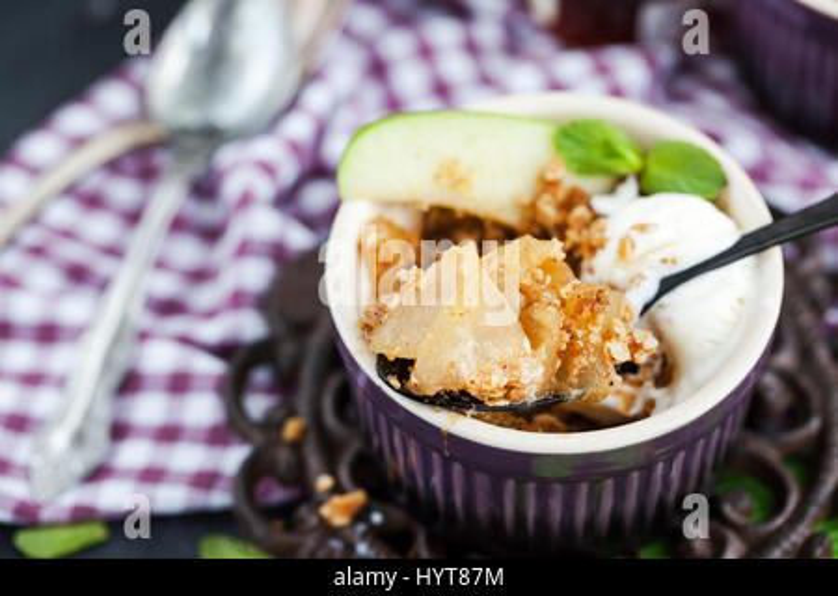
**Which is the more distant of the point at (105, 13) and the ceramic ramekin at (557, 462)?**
point at (105, 13)

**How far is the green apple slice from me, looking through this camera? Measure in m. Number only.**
0.357

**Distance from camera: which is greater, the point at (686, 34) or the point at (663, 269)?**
point at (686, 34)

